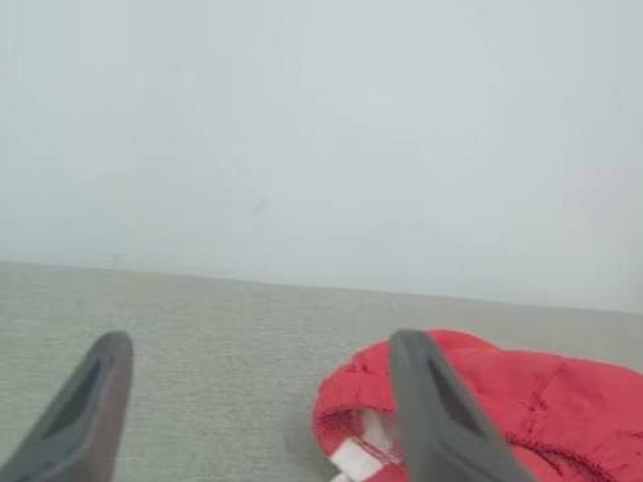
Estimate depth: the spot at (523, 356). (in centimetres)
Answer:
28.1cm
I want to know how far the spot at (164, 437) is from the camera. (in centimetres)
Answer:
26.8cm
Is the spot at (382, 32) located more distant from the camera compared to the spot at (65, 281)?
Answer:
yes
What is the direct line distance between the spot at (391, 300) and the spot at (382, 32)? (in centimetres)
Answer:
23.8cm
